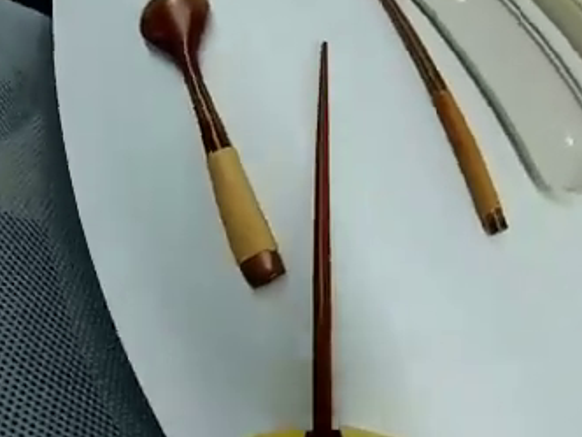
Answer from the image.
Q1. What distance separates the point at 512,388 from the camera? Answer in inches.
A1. 4.3 inches.

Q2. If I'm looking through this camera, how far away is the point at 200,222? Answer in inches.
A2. 5.7 inches.

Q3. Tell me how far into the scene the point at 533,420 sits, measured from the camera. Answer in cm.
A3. 10.5 centimeters.

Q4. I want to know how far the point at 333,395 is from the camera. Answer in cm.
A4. 11.9 centimeters.

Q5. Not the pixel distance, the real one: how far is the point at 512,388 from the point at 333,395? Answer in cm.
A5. 6.9 centimeters.

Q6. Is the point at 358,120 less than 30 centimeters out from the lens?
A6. Yes.

